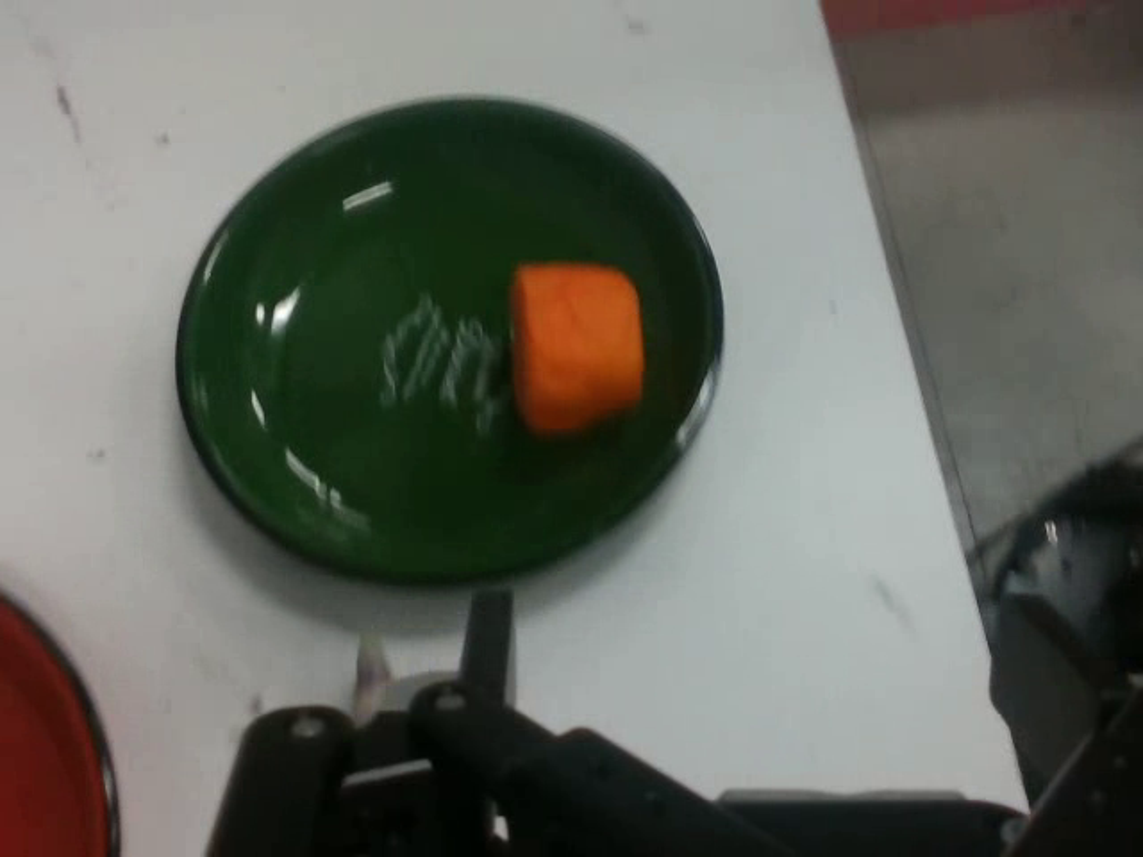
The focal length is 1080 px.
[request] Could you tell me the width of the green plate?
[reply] 0.21 m
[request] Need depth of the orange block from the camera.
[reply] 0.40 m
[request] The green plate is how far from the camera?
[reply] 0.45 m
